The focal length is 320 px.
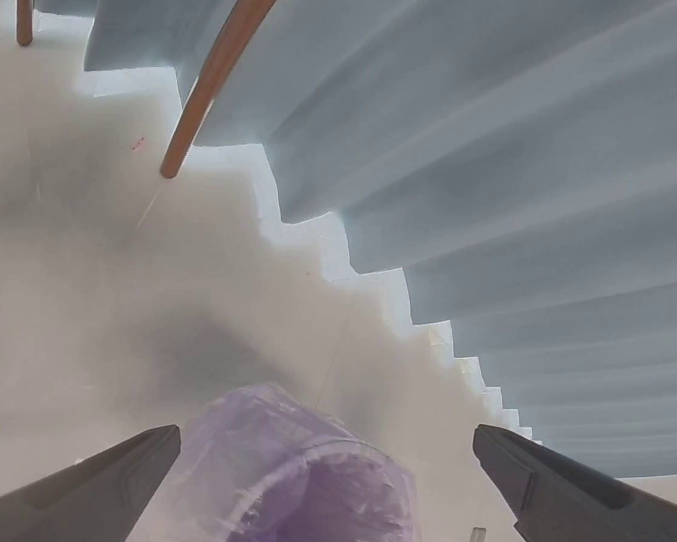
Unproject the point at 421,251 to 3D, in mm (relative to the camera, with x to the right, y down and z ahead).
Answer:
(135, -31, 507)

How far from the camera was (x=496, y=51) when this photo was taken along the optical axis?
0.836ft

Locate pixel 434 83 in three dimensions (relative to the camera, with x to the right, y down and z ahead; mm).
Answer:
(106, -203, 308)

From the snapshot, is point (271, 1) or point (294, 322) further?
point (294, 322)

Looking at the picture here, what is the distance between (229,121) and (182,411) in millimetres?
422

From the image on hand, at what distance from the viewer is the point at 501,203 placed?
39.7 centimetres

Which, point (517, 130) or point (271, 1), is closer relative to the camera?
point (271, 1)

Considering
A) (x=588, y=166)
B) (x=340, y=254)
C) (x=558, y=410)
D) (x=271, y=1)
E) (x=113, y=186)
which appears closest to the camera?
(x=271, y=1)

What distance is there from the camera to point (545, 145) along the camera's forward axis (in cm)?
34.8

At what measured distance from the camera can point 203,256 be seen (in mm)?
450

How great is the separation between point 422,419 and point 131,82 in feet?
2.971

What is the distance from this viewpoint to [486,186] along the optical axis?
16.27 inches

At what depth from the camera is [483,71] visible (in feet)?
0.880

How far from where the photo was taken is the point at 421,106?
0.322 metres

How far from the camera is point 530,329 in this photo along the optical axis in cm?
66.4

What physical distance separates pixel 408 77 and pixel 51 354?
20.92 inches

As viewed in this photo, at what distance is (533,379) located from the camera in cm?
79.4

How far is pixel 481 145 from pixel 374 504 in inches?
18.58

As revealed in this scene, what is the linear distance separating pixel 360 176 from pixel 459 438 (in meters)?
0.774

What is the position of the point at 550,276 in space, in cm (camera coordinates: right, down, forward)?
(36.5, 0.8, 48.9)

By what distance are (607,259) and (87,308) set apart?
752 mm

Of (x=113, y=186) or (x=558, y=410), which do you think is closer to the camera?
(x=113, y=186)

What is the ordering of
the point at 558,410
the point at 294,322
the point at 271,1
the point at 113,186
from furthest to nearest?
the point at 558,410 > the point at 294,322 > the point at 113,186 > the point at 271,1
